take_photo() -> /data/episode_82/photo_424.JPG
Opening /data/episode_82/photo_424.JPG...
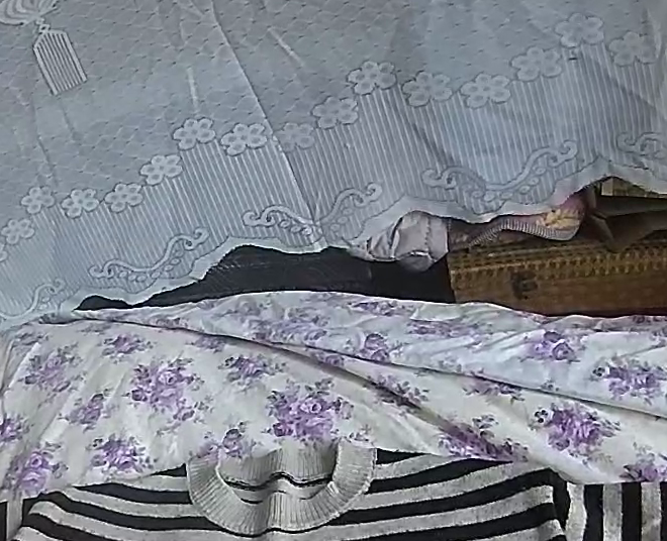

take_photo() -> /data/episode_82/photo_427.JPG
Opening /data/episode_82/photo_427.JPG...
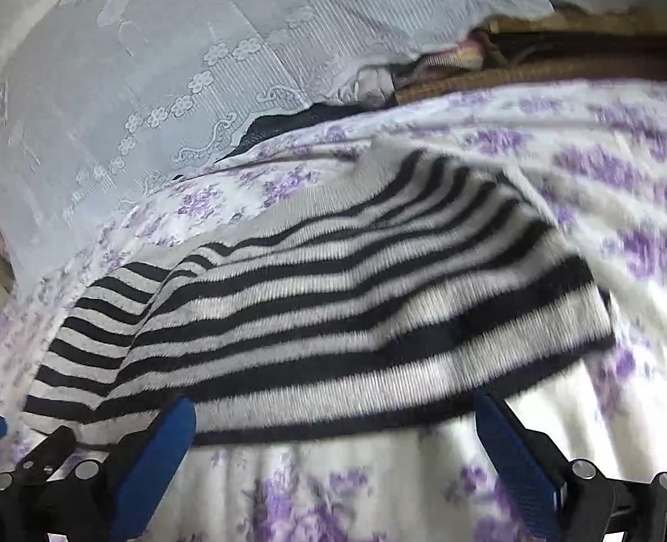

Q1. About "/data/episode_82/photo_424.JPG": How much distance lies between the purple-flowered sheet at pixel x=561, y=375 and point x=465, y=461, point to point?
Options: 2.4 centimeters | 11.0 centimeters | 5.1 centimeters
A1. 11.0 centimeters

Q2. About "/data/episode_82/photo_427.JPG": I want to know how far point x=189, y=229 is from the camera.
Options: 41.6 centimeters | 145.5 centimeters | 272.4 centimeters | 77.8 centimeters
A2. 41.6 centimeters

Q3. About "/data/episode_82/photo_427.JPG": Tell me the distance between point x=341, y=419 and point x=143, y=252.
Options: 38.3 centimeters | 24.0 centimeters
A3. 38.3 centimeters

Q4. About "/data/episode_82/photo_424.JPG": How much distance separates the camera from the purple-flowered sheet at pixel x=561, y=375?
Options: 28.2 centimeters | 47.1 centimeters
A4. 47.1 centimeters

